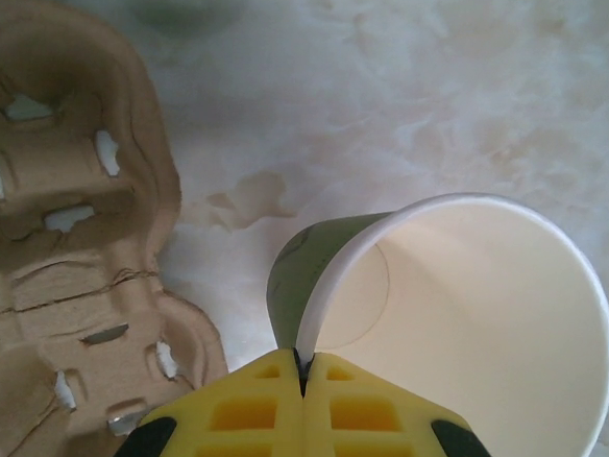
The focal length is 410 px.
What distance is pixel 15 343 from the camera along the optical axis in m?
0.156

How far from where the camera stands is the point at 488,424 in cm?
13.1

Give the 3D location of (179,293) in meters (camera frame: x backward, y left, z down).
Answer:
(-0.207, 0.063, 0.033)

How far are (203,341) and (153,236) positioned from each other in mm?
48

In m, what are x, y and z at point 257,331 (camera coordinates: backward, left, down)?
(-0.221, 0.026, 0.055)

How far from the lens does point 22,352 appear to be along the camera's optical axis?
0.555 ft

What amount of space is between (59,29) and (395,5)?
0.166 meters

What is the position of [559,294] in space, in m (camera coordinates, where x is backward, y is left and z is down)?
(-0.116, -0.072, 0.019)

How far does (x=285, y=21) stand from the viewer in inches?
8.15

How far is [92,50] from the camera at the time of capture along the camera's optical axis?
5.90 inches

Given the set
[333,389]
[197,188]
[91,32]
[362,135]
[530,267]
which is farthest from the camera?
[362,135]

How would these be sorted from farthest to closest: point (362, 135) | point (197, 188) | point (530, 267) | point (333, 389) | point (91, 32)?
1. point (362, 135)
2. point (197, 188)
3. point (91, 32)
4. point (530, 267)
5. point (333, 389)

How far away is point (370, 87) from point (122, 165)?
5.28 inches

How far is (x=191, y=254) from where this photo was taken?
0.207m

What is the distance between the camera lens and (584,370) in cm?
11.3

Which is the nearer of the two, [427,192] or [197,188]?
[197,188]

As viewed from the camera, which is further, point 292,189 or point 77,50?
point 292,189

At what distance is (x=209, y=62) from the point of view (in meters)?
0.199

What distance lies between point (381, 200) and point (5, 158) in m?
0.184

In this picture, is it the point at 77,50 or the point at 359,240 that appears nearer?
the point at 359,240

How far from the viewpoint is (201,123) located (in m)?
0.201

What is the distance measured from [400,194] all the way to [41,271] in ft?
0.586

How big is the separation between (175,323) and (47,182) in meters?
0.087
